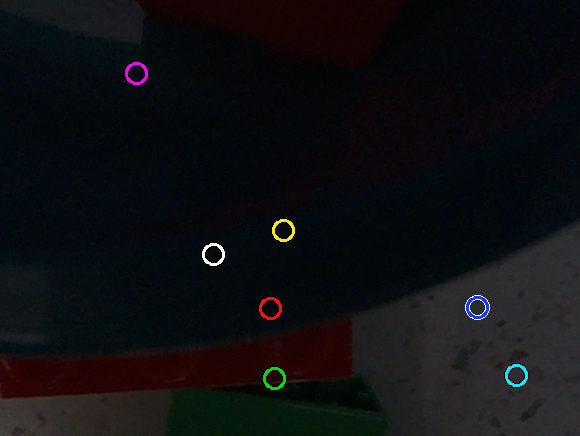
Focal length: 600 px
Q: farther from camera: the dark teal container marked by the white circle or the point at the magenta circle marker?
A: point at the magenta circle marker
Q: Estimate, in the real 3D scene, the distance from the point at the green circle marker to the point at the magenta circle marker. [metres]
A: 0.046
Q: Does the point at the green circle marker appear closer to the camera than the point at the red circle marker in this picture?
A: No.
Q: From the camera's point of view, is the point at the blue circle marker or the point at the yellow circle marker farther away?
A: point at the blue circle marker
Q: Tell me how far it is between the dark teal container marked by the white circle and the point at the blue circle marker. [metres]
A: 0.082
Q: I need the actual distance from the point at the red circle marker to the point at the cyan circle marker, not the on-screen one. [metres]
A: 0.087
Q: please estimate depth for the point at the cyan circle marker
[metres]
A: 0.103
